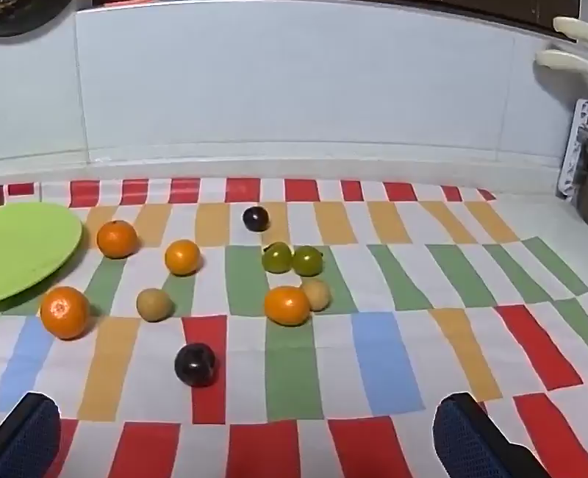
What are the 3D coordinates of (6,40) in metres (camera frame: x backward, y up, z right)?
(-0.453, 0.262, -0.357)

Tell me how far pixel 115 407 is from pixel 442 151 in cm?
53.9

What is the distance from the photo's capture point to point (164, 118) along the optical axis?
1.791ft

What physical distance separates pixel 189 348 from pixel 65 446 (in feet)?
0.354

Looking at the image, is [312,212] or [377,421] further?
[312,212]

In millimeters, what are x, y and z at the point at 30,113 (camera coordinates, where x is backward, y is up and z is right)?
(-508, 171, -342)

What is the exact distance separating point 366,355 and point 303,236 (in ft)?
0.621

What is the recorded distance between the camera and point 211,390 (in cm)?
29.0

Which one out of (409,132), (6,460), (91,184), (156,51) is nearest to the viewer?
(6,460)

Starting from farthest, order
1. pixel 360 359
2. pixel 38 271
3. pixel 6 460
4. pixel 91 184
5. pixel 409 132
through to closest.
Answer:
pixel 409 132, pixel 91 184, pixel 38 271, pixel 360 359, pixel 6 460

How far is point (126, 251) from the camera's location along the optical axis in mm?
426

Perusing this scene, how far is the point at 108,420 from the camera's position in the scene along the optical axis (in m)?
0.257

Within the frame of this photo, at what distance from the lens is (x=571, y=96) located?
0.602 metres

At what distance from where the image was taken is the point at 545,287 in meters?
0.423

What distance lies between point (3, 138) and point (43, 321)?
13.87 inches

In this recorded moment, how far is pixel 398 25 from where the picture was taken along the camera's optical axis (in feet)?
1.729

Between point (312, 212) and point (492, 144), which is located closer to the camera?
point (312, 212)

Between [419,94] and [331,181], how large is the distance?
171 mm

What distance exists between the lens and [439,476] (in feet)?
0.772

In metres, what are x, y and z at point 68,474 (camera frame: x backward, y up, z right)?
(-0.216, -0.138, -0.130)

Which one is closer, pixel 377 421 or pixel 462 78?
pixel 377 421

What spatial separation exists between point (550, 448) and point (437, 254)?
257 millimetres

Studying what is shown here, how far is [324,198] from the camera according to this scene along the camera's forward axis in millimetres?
578
